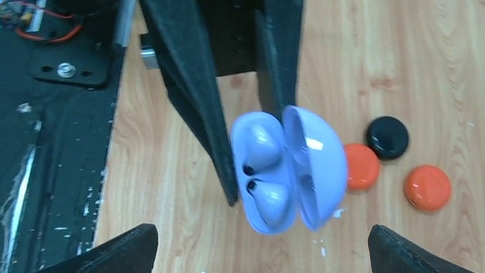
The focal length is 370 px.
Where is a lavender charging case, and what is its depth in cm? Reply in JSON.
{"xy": [304, 181], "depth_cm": 13.6}
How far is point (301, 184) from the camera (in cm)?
13.9
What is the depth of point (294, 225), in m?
0.36
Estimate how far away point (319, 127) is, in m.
0.13
